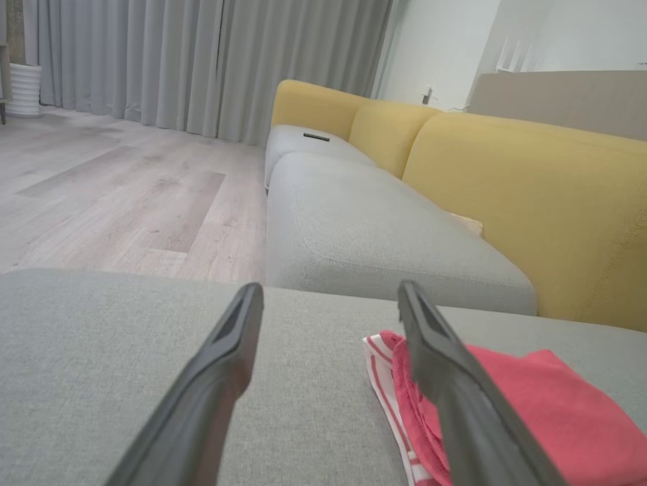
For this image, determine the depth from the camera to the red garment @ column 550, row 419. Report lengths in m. 0.237 m
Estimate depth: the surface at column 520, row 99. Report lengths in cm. 143.6 cm
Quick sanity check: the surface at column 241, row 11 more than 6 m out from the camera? no
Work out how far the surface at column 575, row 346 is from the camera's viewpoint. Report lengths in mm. 440 mm
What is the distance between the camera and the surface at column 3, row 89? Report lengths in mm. 2215 mm
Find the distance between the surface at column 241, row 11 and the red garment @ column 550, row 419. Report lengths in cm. 377.8 cm
